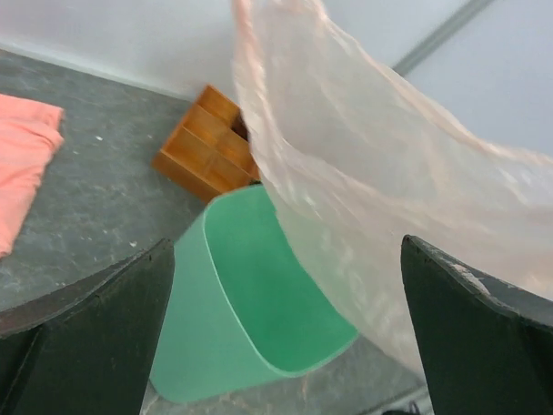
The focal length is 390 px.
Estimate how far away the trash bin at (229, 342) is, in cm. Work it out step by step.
Physical size ≈ 17.2 cm
Opposite edges: (178, 240), (269, 380)
Size in pixels = √((269 - 178)² + (380 - 240)²) = 167 px
Distance from the camera = focal length × physical size / size in pixels = 390 × 17.2 / 167 = 40.2 cm
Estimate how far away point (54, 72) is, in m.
0.68
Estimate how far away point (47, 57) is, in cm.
68.8
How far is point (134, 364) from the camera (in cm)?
11.1
